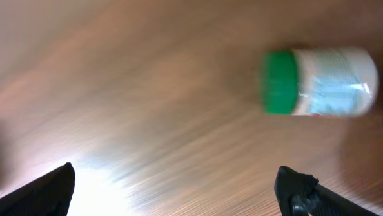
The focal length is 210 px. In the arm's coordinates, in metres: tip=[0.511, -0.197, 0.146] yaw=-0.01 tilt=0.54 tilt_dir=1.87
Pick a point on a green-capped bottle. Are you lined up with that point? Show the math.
Green-capped bottle: at (322, 80)
Where the gripper would land: (199, 138)
Gap right in the picture ≈ 0.111 m
Gap up in the picture ≈ 0.059 m
Picture right, in the arm's axes = (cos(yaw), sin(yaw)) = (cos(-0.01), sin(-0.01)) = (1.000, -0.010)
Picture up, in the arm's axes = (-sin(yaw), cos(yaw)) = (0.010, 1.000)
Move = gap right × picture right + gap up × picture up = 0.111 × (1.000, -0.010) + 0.059 × (0.010, 1.000) = (0.112, 0.058) m
Goal = tip + move = (0.511, -0.197) + (0.112, 0.058) = (0.623, -0.139) m
Length of the move = √(0.112² + 0.058²) = 0.126 m
Lined up (within 0.02 m)? 0.126 ≥ 0.02, so no
